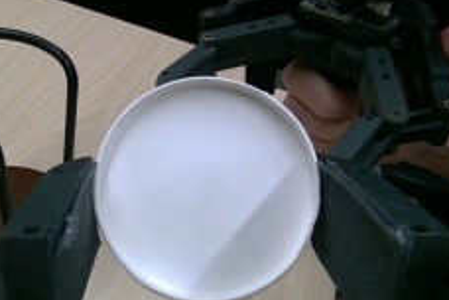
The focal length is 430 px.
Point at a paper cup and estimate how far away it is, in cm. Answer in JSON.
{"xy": [207, 188], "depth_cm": 9.3}
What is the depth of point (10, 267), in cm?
6.9
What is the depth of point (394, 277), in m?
0.070
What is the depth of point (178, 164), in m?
0.094
